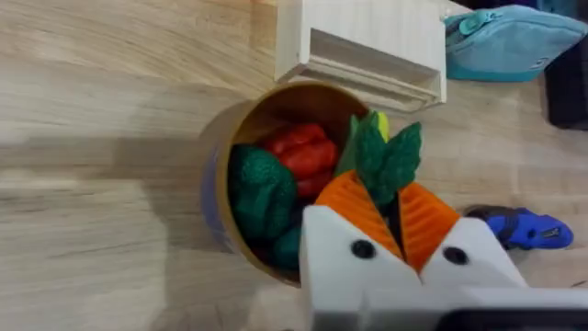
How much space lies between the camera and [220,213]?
0.620 ft

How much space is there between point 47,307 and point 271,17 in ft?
0.984

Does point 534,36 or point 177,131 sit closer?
point 177,131

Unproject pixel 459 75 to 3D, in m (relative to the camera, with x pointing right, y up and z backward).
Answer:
(0.224, 0.123, -0.444)

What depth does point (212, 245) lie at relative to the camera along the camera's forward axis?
0.278 meters

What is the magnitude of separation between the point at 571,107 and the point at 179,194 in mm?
612

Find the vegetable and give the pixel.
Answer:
(386, 161)

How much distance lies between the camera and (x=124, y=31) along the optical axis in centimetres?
26.4

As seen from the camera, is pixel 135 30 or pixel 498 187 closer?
pixel 135 30

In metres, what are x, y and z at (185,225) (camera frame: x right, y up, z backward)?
(-0.086, -0.046, -0.270)

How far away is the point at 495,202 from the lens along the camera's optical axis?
47.1 cm

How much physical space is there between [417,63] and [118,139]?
290mm

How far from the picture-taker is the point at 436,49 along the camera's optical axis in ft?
1.188

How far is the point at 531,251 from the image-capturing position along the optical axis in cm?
50.2

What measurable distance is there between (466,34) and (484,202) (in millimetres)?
223

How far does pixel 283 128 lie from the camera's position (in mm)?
278

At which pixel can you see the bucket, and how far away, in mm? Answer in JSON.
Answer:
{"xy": [220, 199], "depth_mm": 186}

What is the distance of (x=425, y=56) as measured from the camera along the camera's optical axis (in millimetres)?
352

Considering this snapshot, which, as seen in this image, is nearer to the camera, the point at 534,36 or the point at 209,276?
the point at 209,276
